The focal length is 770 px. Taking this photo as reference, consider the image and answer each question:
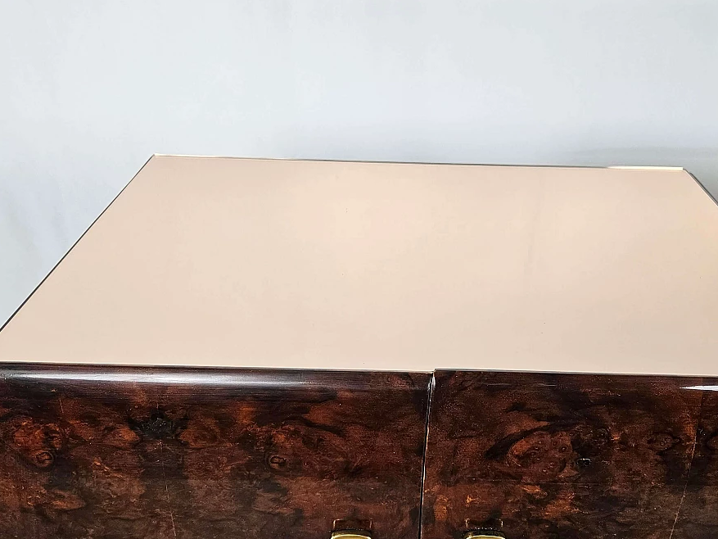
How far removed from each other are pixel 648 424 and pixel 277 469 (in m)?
0.20

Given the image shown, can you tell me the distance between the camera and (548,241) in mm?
570

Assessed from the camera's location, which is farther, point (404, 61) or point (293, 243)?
point (404, 61)

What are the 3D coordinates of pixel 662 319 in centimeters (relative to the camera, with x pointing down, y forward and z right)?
(3, 47, 19)

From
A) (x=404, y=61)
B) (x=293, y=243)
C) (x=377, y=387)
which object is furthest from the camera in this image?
(x=404, y=61)

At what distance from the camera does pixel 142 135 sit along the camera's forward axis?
0.84 metres

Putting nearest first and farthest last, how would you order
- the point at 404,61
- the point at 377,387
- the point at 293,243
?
1. the point at 377,387
2. the point at 293,243
3. the point at 404,61

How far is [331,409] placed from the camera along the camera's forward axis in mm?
411

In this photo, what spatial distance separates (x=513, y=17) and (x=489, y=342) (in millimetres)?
424

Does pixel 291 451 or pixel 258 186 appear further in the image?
pixel 258 186

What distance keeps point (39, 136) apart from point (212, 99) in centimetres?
20

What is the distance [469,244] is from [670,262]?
0.14 m

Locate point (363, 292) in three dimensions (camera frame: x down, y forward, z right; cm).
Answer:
(1, 50, 0)

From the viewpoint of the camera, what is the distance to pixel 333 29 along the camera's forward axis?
77cm

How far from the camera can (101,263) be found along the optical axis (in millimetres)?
539

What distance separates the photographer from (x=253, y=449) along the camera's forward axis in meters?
0.42

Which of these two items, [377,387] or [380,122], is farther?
[380,122]

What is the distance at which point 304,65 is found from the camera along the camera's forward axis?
2.59 ft

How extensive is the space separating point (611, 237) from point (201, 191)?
33 cm

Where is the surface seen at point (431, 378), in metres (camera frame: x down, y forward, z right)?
(0.06, 0.41, 0.04)

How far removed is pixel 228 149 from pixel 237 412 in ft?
1.57

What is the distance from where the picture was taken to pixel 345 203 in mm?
633

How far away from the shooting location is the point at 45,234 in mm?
915
